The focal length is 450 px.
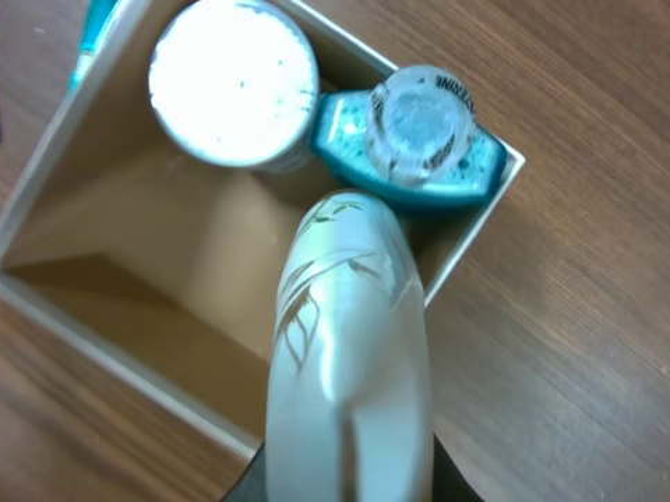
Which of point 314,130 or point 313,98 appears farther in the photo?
point 313,98

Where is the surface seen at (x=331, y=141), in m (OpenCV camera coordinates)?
(-0.001, -0.040, 0.167)

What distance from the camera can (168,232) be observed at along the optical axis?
31.4cm

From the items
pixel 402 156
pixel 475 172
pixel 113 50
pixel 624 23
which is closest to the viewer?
pixel 402 156

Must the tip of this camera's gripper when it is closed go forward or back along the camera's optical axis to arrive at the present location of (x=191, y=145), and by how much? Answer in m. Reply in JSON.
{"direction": "forward", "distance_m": 0.133}

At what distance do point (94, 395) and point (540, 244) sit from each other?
32.7 centimetres

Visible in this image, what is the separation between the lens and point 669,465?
0.979 ft

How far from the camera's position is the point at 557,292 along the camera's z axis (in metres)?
0.296

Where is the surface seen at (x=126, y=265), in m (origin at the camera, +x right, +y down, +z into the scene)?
(-0.142, 0.010, 0.319)

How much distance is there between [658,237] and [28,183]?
36.3 cm

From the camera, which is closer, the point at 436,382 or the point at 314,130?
the point at 314,130

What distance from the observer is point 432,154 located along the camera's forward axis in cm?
12.6

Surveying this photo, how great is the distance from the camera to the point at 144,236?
0.316 meters

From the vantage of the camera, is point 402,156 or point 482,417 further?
point 482,417

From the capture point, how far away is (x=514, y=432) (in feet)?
1.003

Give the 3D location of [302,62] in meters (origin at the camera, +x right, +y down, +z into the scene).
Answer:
(-0.015, -0.090, 0.217)

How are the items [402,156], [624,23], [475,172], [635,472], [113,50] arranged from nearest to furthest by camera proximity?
[402,156]
[475,172]
[113,50]
[624,23]
[635,472]

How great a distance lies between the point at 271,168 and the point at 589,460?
29.1cm

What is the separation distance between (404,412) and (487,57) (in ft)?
0.925

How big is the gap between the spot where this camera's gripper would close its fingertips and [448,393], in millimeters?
234

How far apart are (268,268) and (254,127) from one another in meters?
0.112

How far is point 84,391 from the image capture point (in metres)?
0.329

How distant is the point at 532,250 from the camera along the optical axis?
0.295 metres

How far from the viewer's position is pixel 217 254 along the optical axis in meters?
0.313

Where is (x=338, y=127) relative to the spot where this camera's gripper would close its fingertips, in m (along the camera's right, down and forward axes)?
(-0.004, -0.080, 0.071)

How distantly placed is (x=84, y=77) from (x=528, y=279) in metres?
0.275

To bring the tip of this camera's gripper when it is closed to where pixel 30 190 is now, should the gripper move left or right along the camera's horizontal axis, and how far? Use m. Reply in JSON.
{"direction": "left", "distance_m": 0.146}
